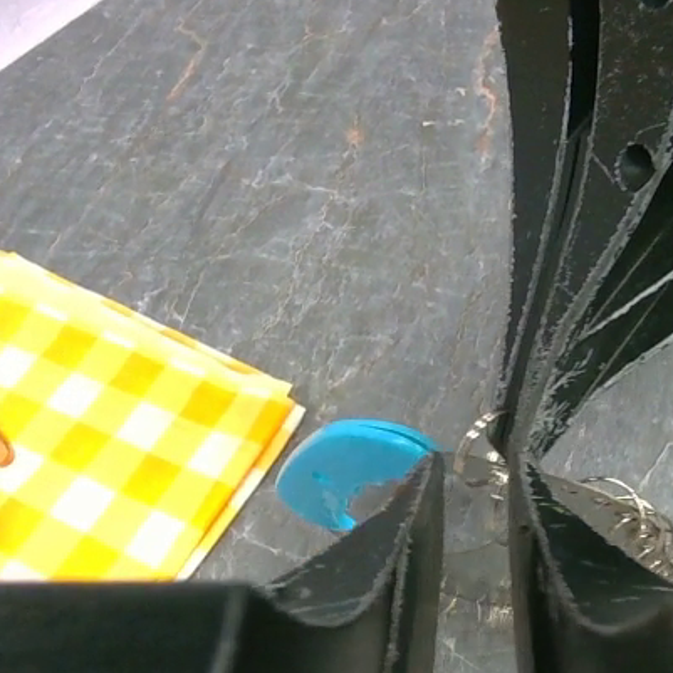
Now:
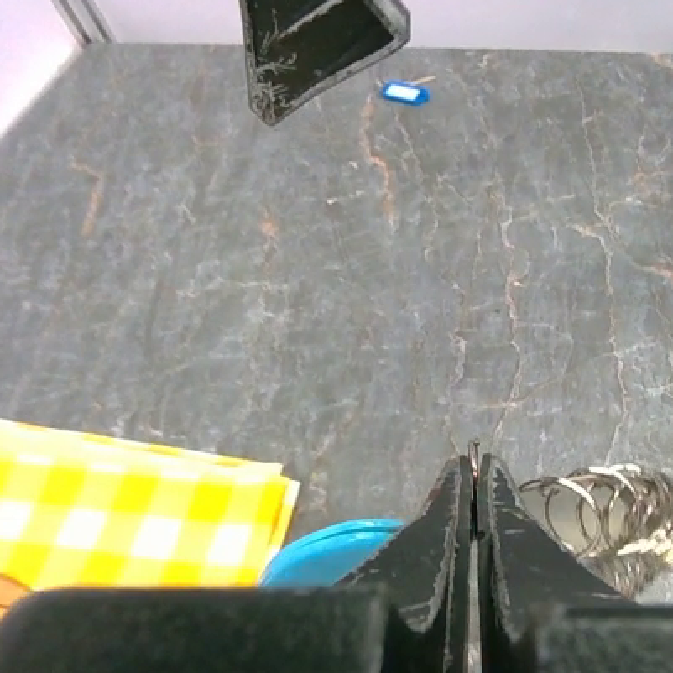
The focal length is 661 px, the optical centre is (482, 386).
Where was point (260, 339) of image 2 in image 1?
[311, 249]
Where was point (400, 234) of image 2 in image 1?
[488, 174]
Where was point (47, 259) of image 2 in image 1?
[127, 115]
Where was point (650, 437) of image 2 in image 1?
out of view
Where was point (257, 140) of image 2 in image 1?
[369, 43]
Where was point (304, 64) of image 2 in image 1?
moved
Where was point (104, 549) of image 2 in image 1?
[91, 423]
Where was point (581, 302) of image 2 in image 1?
hidden
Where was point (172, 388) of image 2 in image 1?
[207, 276]
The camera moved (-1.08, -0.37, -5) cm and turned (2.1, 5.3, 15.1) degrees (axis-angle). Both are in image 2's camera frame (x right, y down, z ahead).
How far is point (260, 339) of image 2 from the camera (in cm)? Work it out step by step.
In image 1: (311, 249)
Lens distortion: small
Without the rotation = (311, 249) rotated by (-2.1, -5.3, -15.1) degrees = (218, 328)
Parallax in x = 218 − 260 = -42 px
Pixels from centre = 218 − 482 = -264 px
Depth = (focal length × move right − pixels from centre × move ahead) / parallax = (661 × (-1.08) − (-264) × (-5)) / (-42) = (-713.88 − 1320) / (-42) = -2033.88 / (-42) = 48.4 cm
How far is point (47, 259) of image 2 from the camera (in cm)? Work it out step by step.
In image 1: (127, 115)
Lens distortion: small
Without the rotation = (127, 115) rotated by (-2.1, -5.3, -15.1) degrees = (-10, 241)
Parallax in x = -10 − 47 = -57 px
Pixels from centre = -10 − 482 = -492 px
Depth = (focal length × move right − pixels from centre × move ahead) / parallax = (661 × (-1.08) − (-492) × (-5)) / (-57) = (-713.88 − 2460) / (-57) = -3173.88 / (-57) = 55.7 cm
